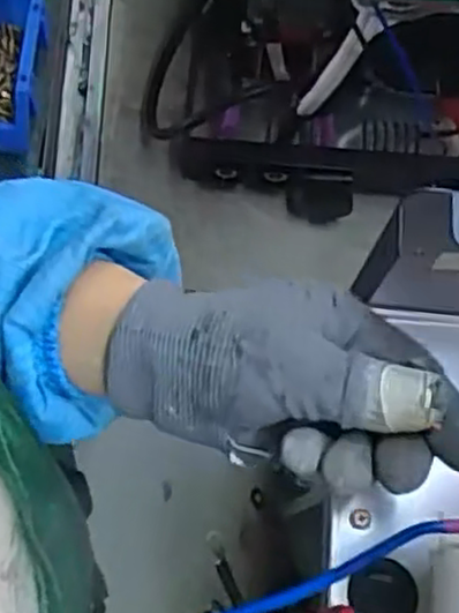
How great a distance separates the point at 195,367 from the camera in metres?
0.316

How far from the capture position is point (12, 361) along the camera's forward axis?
34.2 centimetres

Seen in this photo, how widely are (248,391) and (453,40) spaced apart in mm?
507

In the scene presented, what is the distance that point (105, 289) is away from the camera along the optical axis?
1.191ft

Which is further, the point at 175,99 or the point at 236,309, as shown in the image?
the point at 175,99

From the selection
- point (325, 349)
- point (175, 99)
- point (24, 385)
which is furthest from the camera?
point (175, 99)

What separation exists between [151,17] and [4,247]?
0.560 metres

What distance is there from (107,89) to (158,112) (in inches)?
2.22

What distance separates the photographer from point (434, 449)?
311mm

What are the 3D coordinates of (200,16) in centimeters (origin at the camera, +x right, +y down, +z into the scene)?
(-2.8, -28.2, 78.5)

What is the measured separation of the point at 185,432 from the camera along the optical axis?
1.120 ft

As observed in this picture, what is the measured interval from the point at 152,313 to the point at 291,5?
459 mm

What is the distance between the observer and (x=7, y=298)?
342 mm

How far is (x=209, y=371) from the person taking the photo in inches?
12.36

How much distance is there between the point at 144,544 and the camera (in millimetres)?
711

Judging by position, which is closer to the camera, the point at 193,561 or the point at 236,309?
the point at 236,309

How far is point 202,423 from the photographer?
1.089 ft

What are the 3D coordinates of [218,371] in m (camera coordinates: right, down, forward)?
(-0.004, 0.024, 0.313)

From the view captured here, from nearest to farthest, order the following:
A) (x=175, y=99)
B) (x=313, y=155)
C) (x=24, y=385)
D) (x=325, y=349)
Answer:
1. (x=325, y=349)
2. (x=24, y=385)
3. (x=313, y=155)
4. (x=175, y=99)

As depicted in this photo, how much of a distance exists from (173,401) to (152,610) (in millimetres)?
428

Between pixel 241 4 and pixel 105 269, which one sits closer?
pixel 105 269

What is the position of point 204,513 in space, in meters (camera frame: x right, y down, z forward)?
(-0.021, 0.172, 0.700)

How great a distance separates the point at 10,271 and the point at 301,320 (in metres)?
0.124
